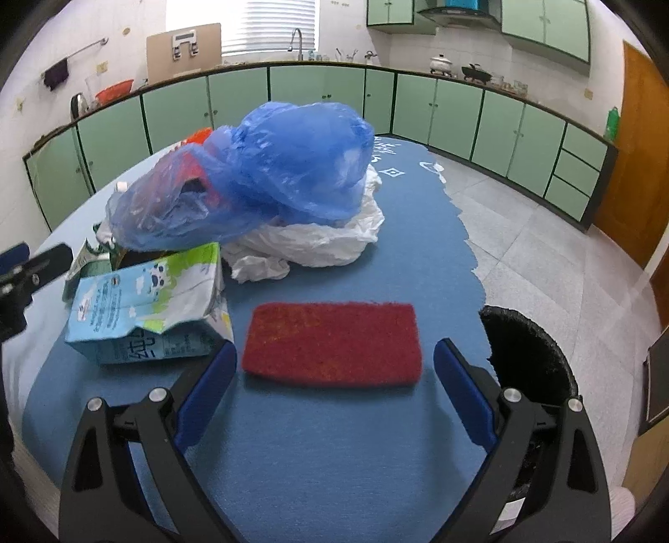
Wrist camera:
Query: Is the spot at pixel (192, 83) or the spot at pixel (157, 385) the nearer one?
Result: The spot at pixel (157, 385)
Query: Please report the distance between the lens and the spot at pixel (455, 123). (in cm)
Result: Approx. 174.9 centimeters
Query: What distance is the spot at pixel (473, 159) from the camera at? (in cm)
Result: Approx. 180.7 centimeters
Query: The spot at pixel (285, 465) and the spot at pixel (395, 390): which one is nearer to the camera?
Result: The spot at pixel (285, 465)
